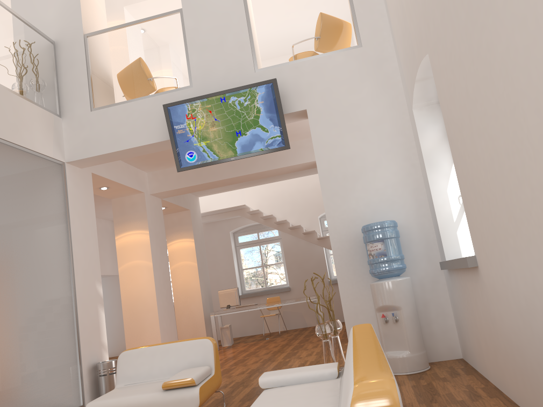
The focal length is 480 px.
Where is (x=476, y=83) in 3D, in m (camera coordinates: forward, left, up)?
(2.70, -1.16, 0.68)

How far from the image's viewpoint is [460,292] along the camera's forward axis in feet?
14.2

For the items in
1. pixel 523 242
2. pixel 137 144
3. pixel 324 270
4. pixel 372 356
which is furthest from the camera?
pixel 324 270

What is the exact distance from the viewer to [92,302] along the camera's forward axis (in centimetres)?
612

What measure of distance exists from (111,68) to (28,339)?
344 centimetres

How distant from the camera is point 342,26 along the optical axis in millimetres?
5695

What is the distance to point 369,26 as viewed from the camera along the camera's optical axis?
5608 mm

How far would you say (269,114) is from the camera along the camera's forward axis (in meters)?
5.50

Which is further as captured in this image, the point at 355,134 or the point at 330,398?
the point at 355,134

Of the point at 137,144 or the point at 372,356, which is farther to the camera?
the point at 137,144

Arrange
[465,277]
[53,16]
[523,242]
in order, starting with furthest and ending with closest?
[53,16]
[465,277]
[523,242]

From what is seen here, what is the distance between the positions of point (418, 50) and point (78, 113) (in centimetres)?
429

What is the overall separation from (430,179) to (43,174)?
441 centimetres

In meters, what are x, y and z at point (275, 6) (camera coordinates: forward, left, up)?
(5.90, -0.05, 2.44)

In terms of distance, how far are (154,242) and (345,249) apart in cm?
417

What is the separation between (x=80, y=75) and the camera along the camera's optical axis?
6.27 metres

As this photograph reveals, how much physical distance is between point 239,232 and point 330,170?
7334 millimetres

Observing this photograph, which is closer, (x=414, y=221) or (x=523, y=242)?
(x=523, y=242)

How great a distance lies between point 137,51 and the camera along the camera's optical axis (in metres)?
6.18

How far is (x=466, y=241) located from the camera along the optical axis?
4759mm

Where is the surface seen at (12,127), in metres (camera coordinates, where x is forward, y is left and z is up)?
(5.24, 2.85, 0.84)

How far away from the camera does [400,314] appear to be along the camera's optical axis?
4.64 meters

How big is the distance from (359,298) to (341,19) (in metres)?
3.29
